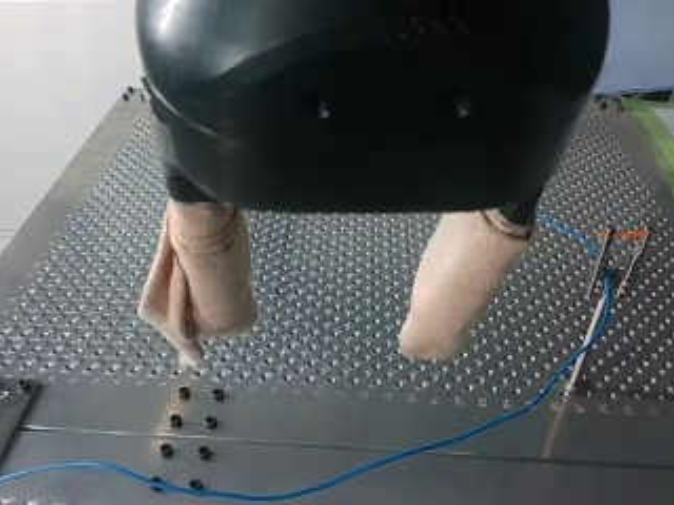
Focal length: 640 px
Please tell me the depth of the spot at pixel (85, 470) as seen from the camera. 48.4cm from the camera.
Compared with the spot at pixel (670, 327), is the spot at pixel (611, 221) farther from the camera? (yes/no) Yes.
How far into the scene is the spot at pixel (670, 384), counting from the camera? The spot at pixel (670, 384) sits about 57.5cm away.
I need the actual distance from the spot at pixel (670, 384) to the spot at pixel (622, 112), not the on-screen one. Estimated: 58.3cm.
